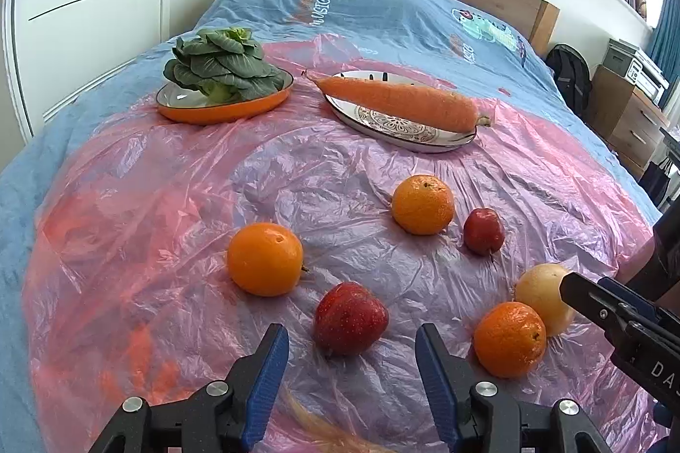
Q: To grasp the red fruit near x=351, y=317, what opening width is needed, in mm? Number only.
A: 36
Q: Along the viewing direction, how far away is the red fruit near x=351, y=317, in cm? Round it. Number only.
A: 13
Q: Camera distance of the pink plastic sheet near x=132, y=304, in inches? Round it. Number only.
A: 5
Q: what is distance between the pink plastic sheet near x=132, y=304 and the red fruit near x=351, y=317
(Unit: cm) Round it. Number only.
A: 11
